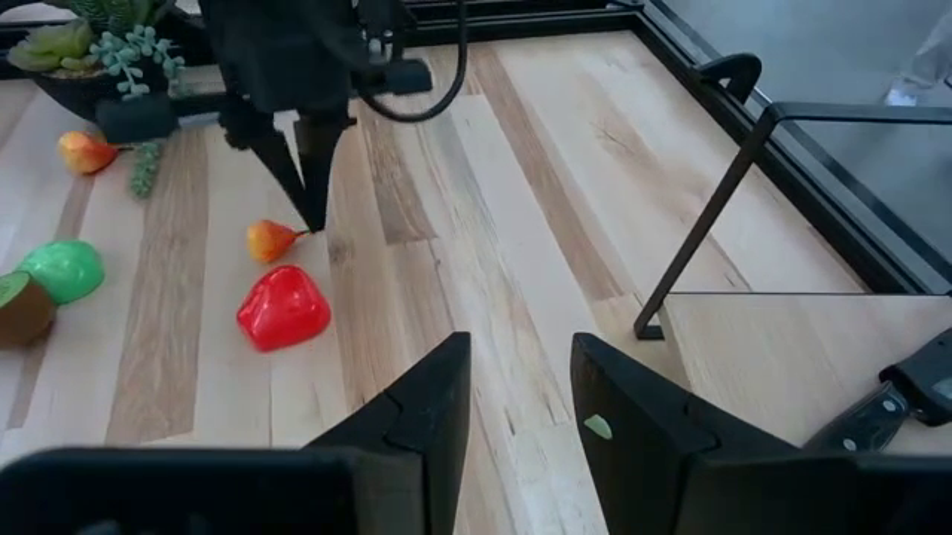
- If the picture were rotated 90 degrees clockwise, would the glossy red fruit @ (286, 309) appear below or above the smaller orange-yellow fruit @ (87, 153)?
[A] below
[B] above
- [A]
- Of the left or right border of the picture, which does the glossy red fruit @ (286, 309) sit away from?
[A] right
[B] left
- [A]
- Pushing the smaller orange-yellow fruit @ (87, 153) leftward: does that bring it nearer the image centre?
[A] no
[B] yes
- [A]
